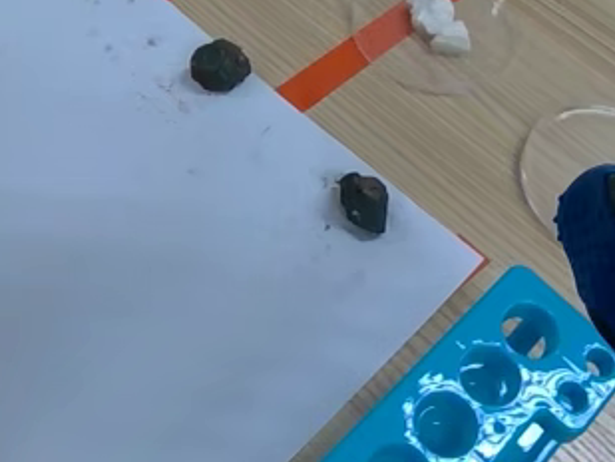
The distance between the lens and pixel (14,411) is 299 mm.
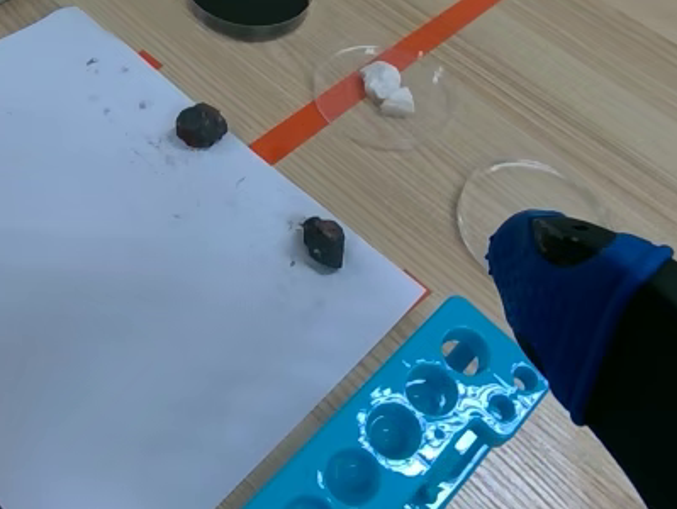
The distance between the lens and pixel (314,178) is 381 mm.
